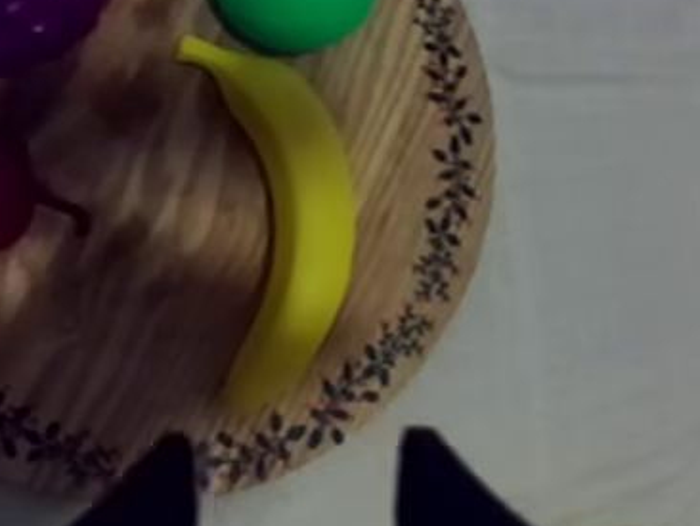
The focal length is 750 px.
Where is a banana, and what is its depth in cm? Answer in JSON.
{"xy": [272, 100], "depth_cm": 27.3}
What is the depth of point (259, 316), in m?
0.286
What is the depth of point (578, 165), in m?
0.367
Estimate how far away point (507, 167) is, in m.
0.350
